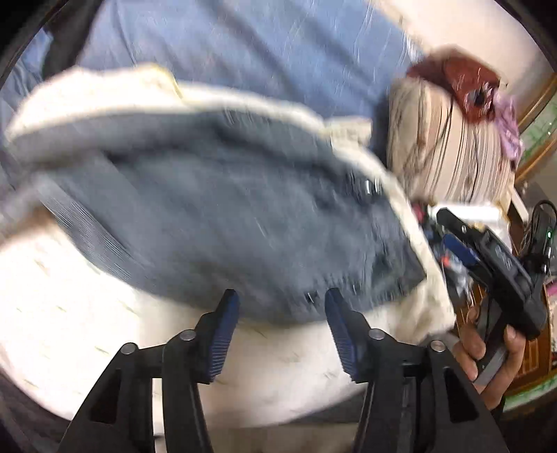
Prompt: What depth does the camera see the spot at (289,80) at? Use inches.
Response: Close to 14.7 inches.

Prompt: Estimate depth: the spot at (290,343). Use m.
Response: Close to 0.179 meters.

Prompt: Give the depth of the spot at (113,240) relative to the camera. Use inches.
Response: It's roughly 5.1 inches from the lens.

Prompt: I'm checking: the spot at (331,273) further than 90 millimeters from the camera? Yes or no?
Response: Yes.

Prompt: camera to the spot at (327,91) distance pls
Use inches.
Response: It's 16.1 inches away.

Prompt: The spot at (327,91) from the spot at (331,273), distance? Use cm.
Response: The distance is about 42.6 centimeters.

